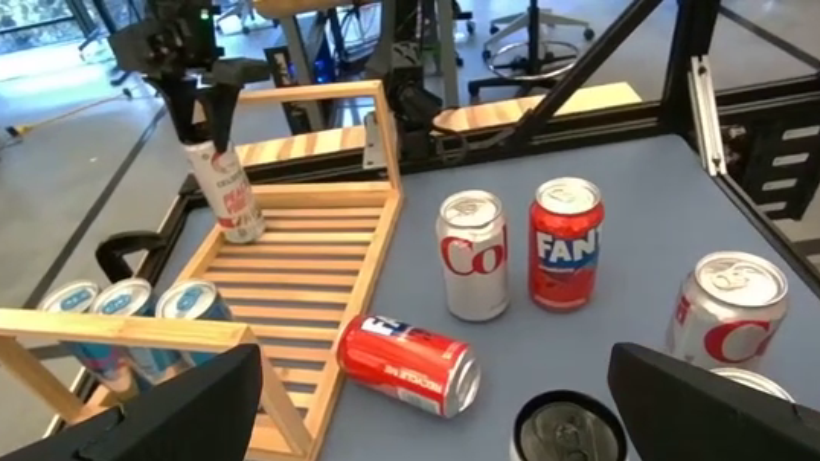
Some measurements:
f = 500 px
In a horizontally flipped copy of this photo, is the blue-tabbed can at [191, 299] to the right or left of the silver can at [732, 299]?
Right.
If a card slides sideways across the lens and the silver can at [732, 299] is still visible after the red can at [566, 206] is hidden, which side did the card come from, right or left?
Left.
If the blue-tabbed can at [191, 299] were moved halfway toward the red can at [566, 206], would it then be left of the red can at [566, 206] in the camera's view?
Yes.
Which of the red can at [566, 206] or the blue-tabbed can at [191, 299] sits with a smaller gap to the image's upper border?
The red can.
